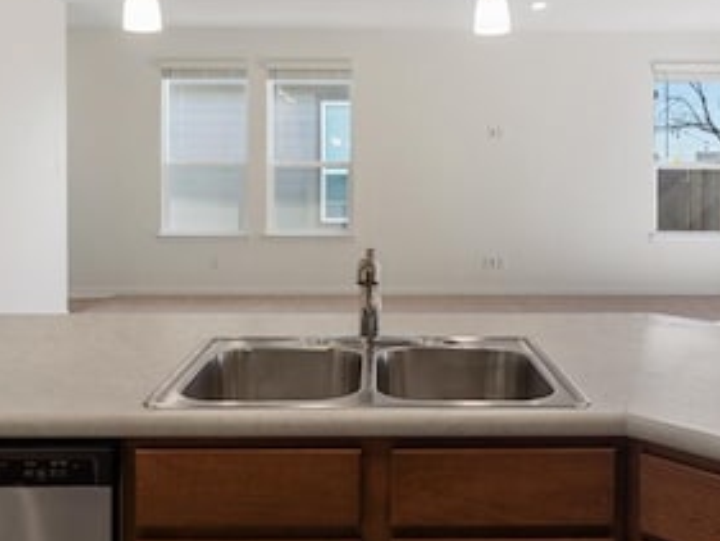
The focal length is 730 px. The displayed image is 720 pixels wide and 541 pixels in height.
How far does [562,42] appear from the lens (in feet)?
22.0

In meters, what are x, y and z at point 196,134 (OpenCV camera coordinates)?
(-1.55, -1.31, 6.89)

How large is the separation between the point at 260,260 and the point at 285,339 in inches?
200

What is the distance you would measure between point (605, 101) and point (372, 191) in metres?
2.38

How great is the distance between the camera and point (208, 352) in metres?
1.88

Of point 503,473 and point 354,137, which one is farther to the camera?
point 354,137

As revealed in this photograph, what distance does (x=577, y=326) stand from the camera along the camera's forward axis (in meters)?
2.12

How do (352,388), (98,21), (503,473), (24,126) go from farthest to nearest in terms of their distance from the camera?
(98,21) > (24,126) > (352,388) > (503,473)

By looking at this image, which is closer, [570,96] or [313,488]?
[313,488]

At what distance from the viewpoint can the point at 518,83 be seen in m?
6.76

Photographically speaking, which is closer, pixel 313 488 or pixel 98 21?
pixel 313 488

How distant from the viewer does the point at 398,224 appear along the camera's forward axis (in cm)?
695

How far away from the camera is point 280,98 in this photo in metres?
6.83

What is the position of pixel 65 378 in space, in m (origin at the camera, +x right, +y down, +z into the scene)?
(-0.63, 0.22, 1.64)

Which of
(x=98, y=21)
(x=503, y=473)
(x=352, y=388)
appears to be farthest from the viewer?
(x=98, y=21)

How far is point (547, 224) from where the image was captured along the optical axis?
6.94m

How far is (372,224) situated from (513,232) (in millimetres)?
1351

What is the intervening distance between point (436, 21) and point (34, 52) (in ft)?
10.7

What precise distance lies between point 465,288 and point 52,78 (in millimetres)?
4028

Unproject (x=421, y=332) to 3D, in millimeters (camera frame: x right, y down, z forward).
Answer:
(176, 162, 2081)

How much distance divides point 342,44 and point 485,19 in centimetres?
486

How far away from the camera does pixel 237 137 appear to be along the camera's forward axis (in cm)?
688

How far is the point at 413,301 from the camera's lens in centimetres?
682
